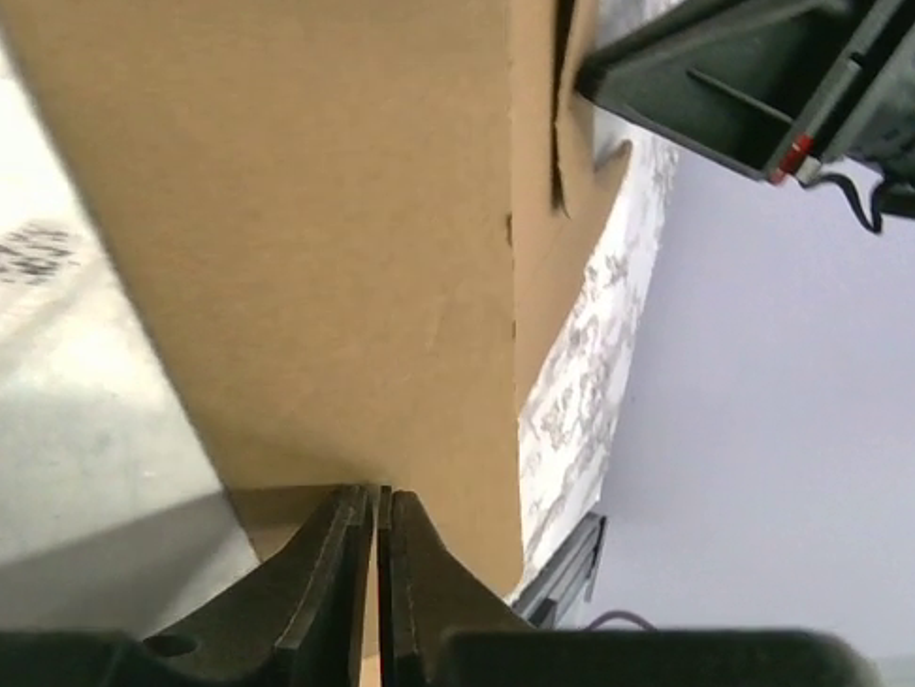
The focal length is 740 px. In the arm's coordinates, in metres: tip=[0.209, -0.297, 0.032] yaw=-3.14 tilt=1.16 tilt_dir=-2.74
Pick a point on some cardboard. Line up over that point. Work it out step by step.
Cardboard: at (326, 149)
Spot straight below the gripper: (282, 479)
Offset right in the image ≈ -0.014 m (measured in the arm's xy plane; from this camera angle, the point appears right of the landing spot)
Offset up in the image ≈ 0.071 m
Image right, in the arm's axes = (cos(yaw), sin(yaw)) = (cos(-3.14), sin(-3.14)) = (-1.000, -0.002)
Image up, in the arm's axes = (-sin(yaw), cos(yaw)) = (0.002, -1.000)
Move = offset right × image right + offset up × image up = -0.014 × (-1.000, -0.002) + 0.071 × (0.002, -1.000) = (0.014, -0.071) m
Goal = tip + move = (0.209, -0.297) + (0.014, -0.071) = (0.223, -0.368) m
Distance to move = √(0.014² + (-0.071)²) = 0.072 m
Already lined up (within 0.02 m)? 0.072 ≥ 0.02, so no
